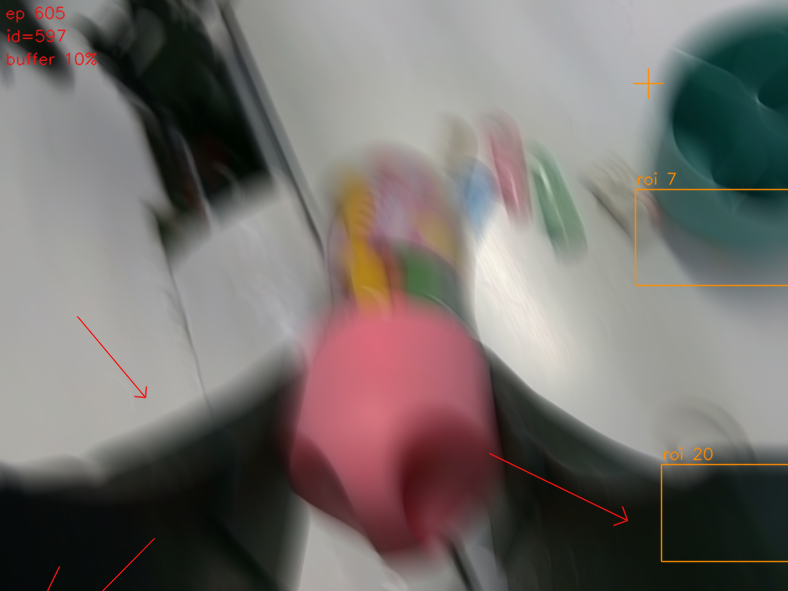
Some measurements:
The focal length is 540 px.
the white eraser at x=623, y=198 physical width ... 3 cm
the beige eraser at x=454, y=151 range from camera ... 47 cm
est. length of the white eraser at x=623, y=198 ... 6 cm
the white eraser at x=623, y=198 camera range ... 42 cm
